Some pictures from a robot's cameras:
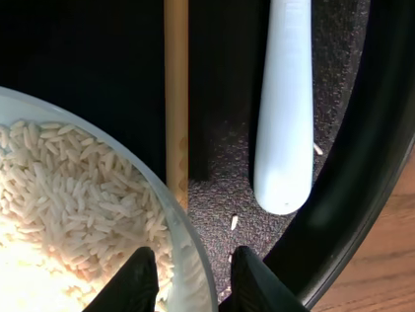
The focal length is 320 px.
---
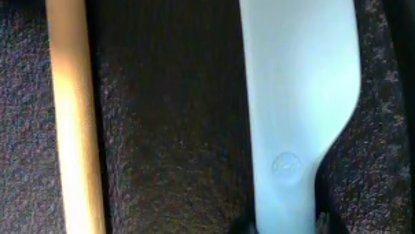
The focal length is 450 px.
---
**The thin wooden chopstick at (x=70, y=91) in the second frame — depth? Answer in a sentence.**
The camera depth at the thin wooden chopstick at (x=70, y=91) in the second frame is 3.7 in.

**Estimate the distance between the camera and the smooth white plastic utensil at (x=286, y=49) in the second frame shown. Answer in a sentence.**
The smooth white plastic utensil at (x=286, y=49) in the second frame shown is at a depth of 3.2 in.

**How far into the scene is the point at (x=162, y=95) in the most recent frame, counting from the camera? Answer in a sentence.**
The point at (x=162, y=95) in the most recent frame is at a depth of 3.6 in.

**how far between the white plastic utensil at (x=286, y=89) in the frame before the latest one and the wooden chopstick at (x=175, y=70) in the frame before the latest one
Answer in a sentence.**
distance from the white plastic utensil at (x=286, y=89) in the frame before the latest one to the wooden chopstick at (x=175, y=70) in the frame before the latest one is roughly 1.5 in

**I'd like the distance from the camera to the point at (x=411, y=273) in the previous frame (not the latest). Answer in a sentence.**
The point at (x=411, y=273) in the previous frame (not the latest) lies at roughly 5.9 in from the camera.

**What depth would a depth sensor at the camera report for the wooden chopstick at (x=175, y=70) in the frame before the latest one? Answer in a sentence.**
In camera coordinates, the wooden chopstick at (x=175, y=70) in the frame before the latest one has a depth of 4.1 in.

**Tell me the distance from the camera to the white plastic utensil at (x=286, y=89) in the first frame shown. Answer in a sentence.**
The estimated depth of the white plastic utensil at (x=286, y=89) in the first frame shown from the camera is 4.2 in.

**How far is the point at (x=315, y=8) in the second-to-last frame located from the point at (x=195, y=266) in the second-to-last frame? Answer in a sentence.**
From the point at (x=315, y=8) in the second-to-last frame to the point at (x=195, y=266) in the second-to-last frame it is 3.7 in.

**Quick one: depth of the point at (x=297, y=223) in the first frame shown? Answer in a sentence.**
The camera sees the point at (x=297, y=223) in the first frame shown at a depth of 5.1 in.

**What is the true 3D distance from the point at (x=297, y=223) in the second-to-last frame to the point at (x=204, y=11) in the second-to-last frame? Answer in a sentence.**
The segment joining the point at (x=297, y=223) in the second-to-last frame and the point at (x=204, y=11) in the second-to-last frame has a length of 3.4 in.

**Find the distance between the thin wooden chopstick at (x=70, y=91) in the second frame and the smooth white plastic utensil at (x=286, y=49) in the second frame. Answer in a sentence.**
A straight line from the thin wooden chopstick at (x=70, y=91) in the second frame to the smooth white plastic utensil at (x=286, y=49) in the second frame would be 1.7 in long.

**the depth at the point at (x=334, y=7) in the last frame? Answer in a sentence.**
The point at (x=334, y=7) in the last frame is at a depth of 3.1 in.

